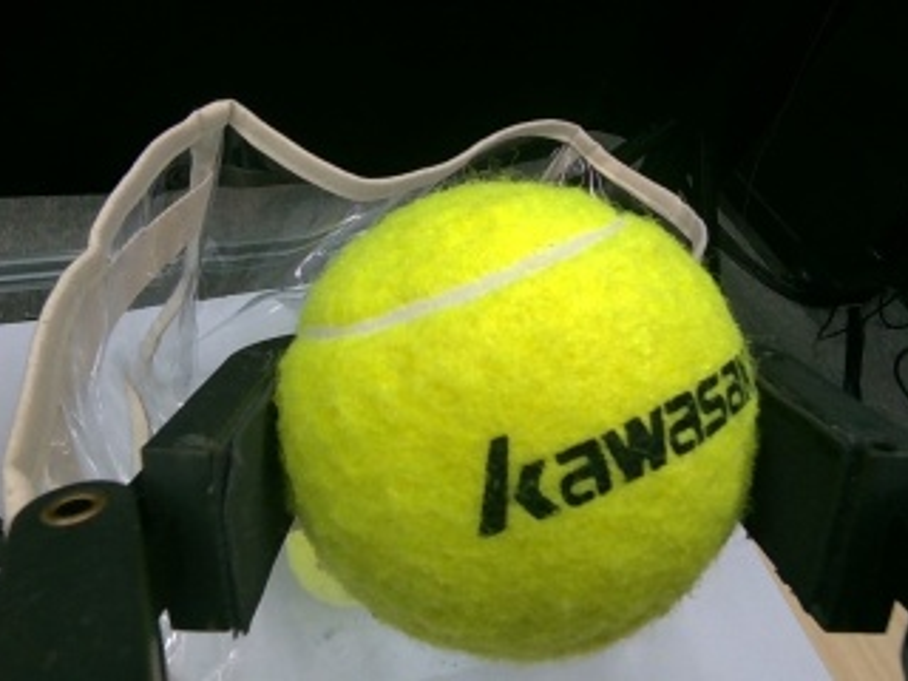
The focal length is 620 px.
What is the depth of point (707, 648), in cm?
33.7
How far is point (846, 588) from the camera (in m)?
0.072
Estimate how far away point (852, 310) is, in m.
1.527
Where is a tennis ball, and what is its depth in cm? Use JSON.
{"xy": [517, 398], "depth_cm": 6.6}
